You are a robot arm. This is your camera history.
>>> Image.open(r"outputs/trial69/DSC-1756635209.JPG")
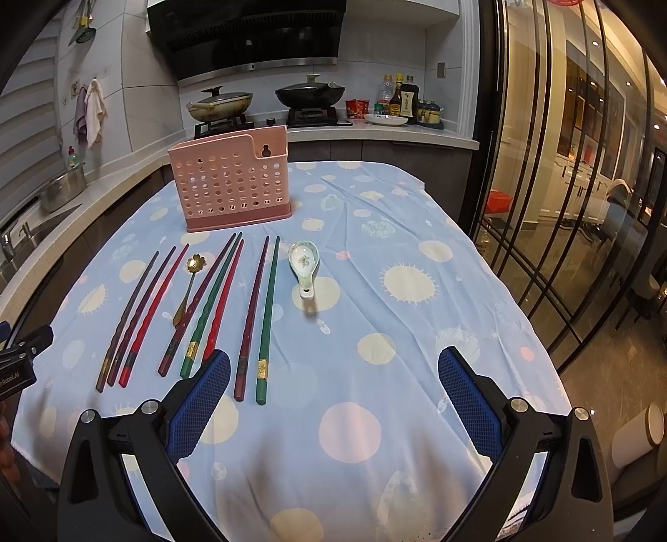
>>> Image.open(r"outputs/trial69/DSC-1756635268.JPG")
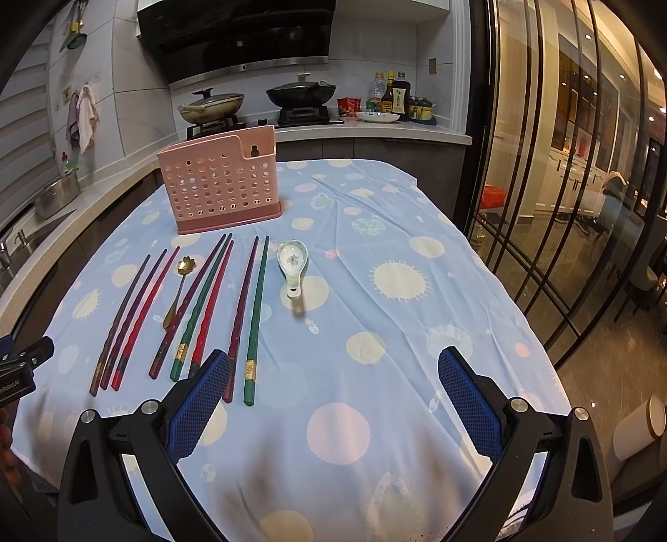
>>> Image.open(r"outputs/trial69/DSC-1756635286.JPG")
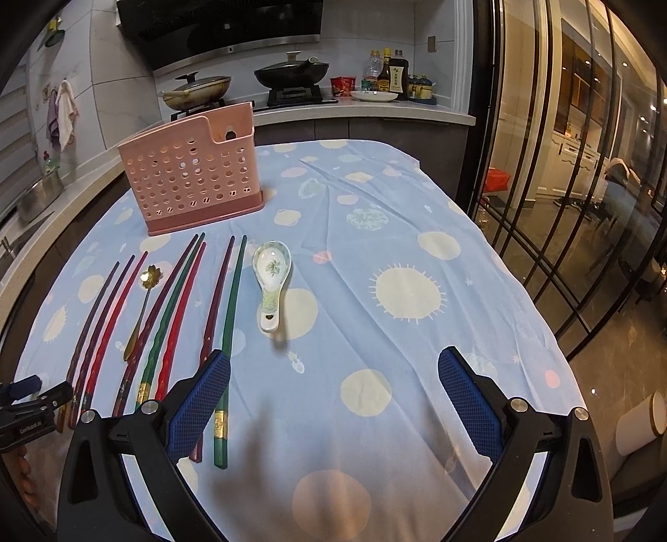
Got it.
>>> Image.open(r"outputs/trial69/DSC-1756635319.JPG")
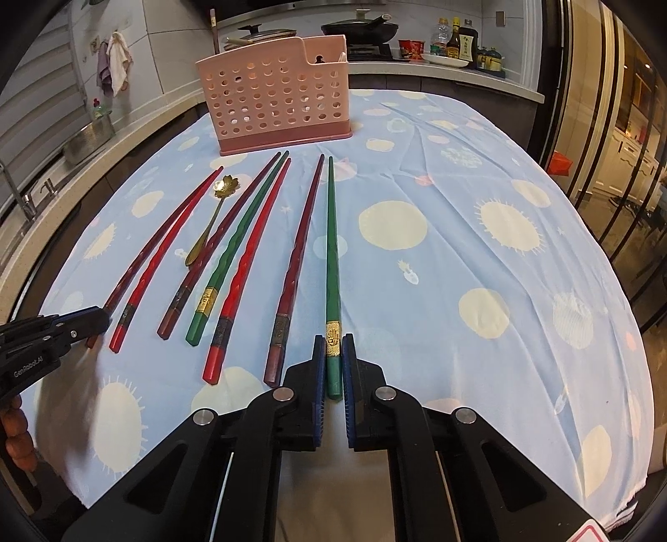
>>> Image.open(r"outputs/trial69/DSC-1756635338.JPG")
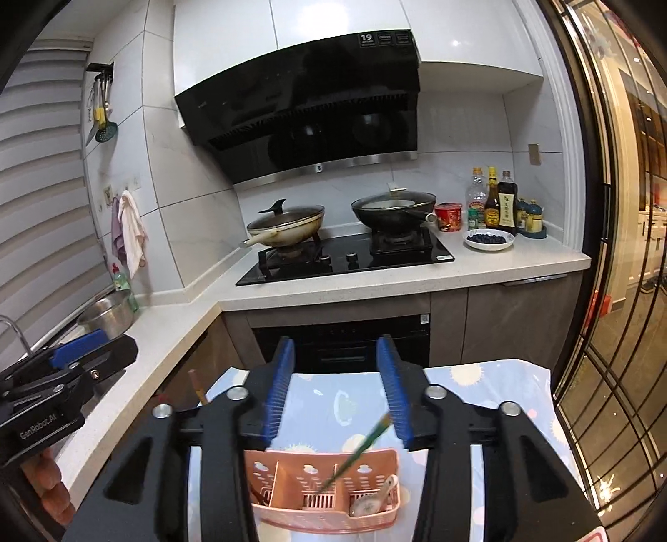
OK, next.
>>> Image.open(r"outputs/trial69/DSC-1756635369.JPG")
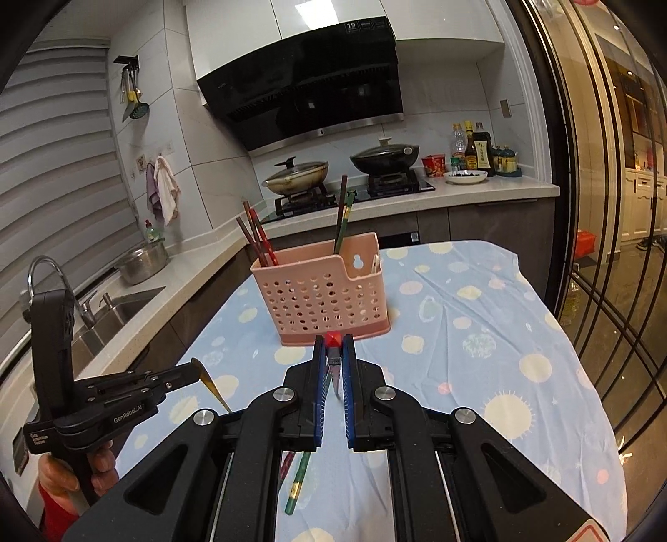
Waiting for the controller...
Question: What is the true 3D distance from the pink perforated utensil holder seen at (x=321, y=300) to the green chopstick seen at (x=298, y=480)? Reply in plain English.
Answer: Measured point to point, the pink perforated utensil holder seen at (x=321, y=300) and the green chopstick seen at (x=298, y=480) are 24.2 centimeters apart.

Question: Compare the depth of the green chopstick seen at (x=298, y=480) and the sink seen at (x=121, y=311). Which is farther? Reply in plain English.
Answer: For the green chopstick seen at (x=298, y=480) versus the sink seen at (x=121, y=311), the deeper object is the sink.

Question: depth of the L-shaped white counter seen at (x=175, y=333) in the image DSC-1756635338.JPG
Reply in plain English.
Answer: The camera sees the L-shaped white counter seen at (x=175, y=333) in the image DSC-1756635338.JPG at a depth of 64.1 centimeters.

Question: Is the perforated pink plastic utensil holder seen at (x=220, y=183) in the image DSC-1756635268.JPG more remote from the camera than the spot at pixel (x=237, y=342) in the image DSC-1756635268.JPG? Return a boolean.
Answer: True

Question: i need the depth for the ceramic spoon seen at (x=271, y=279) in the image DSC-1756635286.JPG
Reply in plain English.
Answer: Seen from the camera, the ceramic spoon seen at (x=271, y=279) in the image DSC-1756635286.JPG lies at a depth of 23.4 centimeters.

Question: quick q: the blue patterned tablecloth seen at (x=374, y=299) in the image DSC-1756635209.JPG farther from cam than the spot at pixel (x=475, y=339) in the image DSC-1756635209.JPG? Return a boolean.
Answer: True

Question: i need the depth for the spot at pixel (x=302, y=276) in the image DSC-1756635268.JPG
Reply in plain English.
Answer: Looking through the camera, the spot at pixel (x=302, y=276) in the image DSC-1756635268.JPG is about 29.2 centimeters away.

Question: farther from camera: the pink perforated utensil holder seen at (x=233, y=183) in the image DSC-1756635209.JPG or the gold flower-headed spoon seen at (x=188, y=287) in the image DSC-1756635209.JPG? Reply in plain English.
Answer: Between the pink perforated utensil holder seen at (x=233, y=183) in the image DSC-1756635209.JPG and the gold flower-headed spoon seen at (x=188, y=287) in the image DSC-1756635209.JPG, the more distant from the lens is the pink perforated utensil holder.

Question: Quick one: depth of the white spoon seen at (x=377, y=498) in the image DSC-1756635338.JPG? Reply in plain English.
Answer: Looking through the camera, the white spoon seen at (x=377, y=498) in the image DSC-1756635338.JPG is about 21.8 centimeters away.

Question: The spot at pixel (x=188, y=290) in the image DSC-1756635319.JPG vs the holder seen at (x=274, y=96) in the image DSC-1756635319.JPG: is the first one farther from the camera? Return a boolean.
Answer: False

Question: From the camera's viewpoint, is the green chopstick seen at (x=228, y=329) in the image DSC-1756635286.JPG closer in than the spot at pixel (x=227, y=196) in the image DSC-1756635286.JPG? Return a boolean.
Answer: True

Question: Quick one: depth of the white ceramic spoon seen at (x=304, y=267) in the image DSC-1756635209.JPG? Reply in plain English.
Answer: The white ceramic spoon seen at (x=304, y=267) in the image DSC-1756635209.JPG sits 30.6 centimeters from the camera.

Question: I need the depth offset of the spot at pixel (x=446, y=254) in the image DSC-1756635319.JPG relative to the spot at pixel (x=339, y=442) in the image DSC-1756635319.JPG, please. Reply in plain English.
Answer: Behind the spot at pixel (x=339, y=442) in the image DSC-1756635319.JPG, at a greater camera distance, sits the spot at pixel (x=446, y=254) in the image DSC-1756635319.JPG, by 6.4 centimeters.

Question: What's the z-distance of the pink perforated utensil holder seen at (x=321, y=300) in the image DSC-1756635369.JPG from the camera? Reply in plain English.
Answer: From where the picture was taken, the pink perforated utensil holder seen at (x=321, y=300) in the image DSC-1756635369.JPG is about 37.1 centimeters away.

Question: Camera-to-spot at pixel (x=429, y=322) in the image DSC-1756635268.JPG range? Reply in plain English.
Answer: The distance between the lens and the spot at pixel (x=429, y=322) in the image DSC-1756635268.JPG is 24.0 centimeters.

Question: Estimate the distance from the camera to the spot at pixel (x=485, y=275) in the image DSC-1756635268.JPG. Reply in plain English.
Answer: Measured from the camera, the spot at pixel (x=485, y=275) in the image DSC-1756635268.JPG is 29.6 centimeters away.

